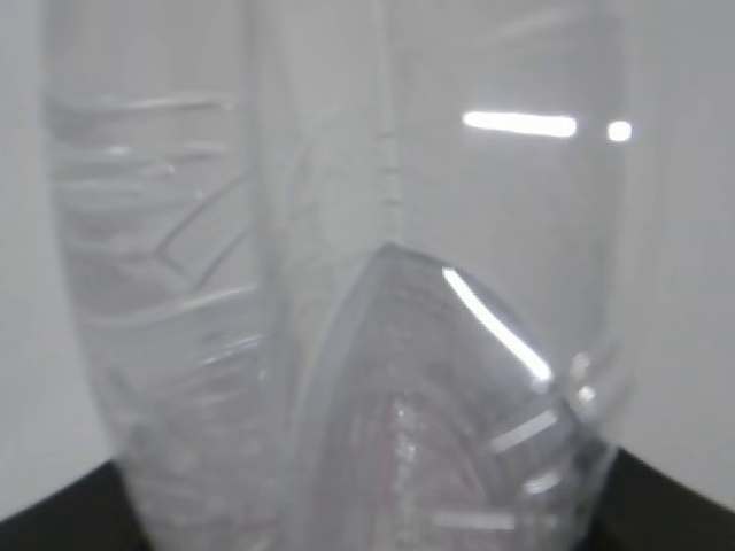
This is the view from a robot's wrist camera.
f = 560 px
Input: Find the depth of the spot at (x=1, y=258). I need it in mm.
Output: It's roughly 303 millimetres from the lens.
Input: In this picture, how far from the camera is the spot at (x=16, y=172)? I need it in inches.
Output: Maybe 12.3 inches.
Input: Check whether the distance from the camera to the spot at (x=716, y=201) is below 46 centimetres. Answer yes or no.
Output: yes
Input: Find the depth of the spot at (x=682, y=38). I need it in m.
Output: It's about 0.308 metres away.
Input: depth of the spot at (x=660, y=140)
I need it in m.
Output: It's roughly 0.309 metres from the lens.
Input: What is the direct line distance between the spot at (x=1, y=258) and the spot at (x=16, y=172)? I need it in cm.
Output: My estimate is 4.8 centimetres.
